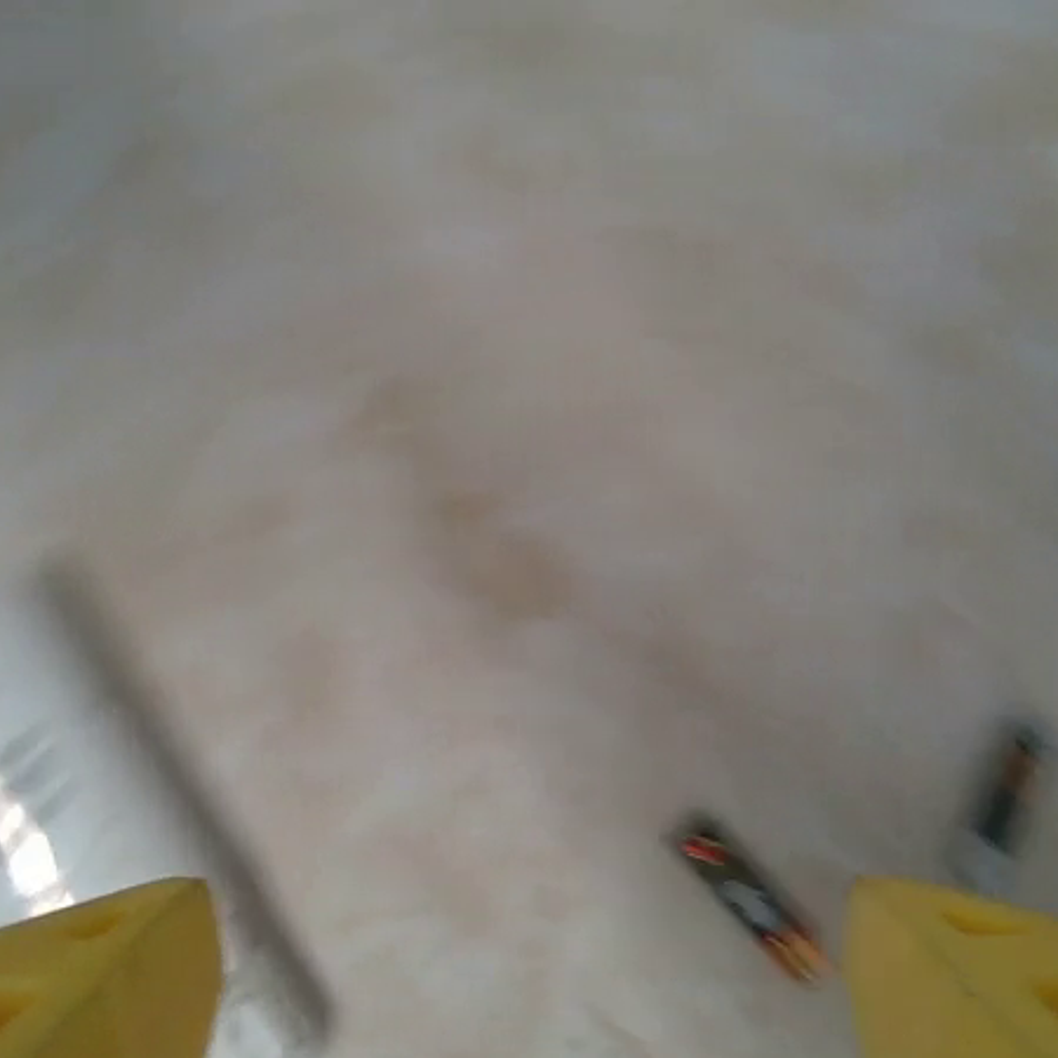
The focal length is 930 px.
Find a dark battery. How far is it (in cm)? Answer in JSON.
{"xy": [758, 904], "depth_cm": 20.6}
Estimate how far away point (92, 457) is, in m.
0.230
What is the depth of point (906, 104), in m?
0.262
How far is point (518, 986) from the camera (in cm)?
20.9
